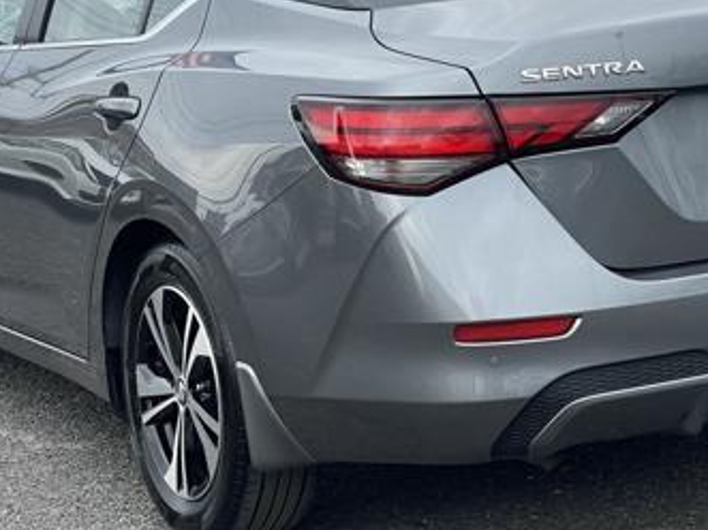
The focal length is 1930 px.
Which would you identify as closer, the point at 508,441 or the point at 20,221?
the point at 508,441

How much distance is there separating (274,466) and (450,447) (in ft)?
1.58

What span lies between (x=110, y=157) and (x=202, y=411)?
650 millimetres

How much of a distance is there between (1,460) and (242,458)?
4.62 feet

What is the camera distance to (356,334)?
12.6ft

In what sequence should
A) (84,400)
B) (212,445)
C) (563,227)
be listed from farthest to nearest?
(84,400), (212,445), (563,227)

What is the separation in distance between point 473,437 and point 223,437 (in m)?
0.72

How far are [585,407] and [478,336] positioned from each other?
9.9 inches

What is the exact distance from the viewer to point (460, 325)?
3707 millimetres

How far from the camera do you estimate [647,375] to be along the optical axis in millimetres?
3758

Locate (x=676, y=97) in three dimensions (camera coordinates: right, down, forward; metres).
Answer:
(0.64, -0.33, 3.80)

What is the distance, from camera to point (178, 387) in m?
4.53

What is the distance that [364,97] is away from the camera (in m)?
3.79

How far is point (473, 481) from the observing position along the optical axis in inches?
191

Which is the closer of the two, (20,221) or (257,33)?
(257,33)

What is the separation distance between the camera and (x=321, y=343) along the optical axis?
3893 mm

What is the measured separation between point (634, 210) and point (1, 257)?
7.25 ft

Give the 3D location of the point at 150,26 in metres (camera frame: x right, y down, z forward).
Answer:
(-0.49, -0.58, 4.70)

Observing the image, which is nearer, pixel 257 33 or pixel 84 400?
pixel 257 33

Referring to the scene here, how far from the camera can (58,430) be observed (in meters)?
5.75

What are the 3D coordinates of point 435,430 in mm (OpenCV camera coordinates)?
(160, 326, 3813)

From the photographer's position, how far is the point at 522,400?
373 cm

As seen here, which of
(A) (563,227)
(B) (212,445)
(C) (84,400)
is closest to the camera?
(A) (563,227)
